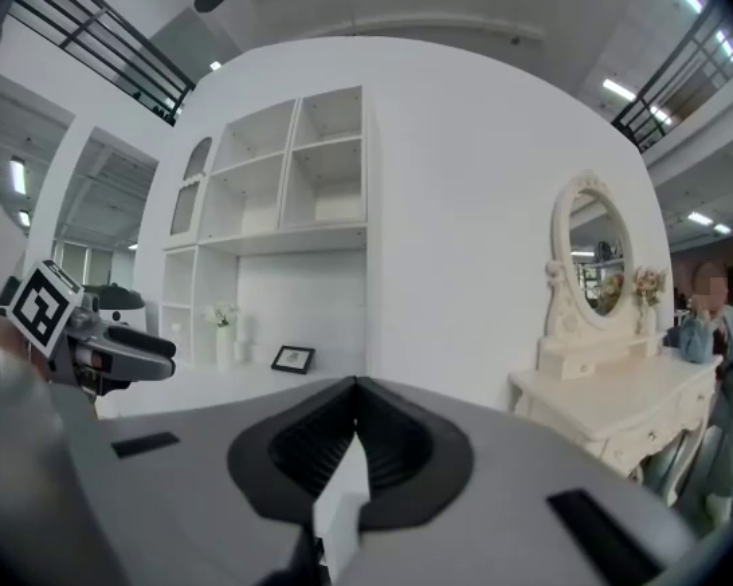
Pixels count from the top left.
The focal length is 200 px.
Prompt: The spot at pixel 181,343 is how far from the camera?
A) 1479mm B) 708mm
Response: B) 708mm

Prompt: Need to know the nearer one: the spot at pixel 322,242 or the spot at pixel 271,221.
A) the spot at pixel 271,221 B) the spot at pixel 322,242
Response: B) the spot at pixel 322,242

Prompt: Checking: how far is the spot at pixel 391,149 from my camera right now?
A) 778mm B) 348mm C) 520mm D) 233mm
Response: A) 778mm

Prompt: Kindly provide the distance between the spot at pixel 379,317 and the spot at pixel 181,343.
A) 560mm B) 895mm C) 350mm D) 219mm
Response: B) 895mm

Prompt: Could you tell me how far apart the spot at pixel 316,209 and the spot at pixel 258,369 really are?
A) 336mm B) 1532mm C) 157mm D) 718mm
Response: D) 718mm

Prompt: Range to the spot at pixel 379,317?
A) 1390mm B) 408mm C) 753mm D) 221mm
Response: C) 753mm

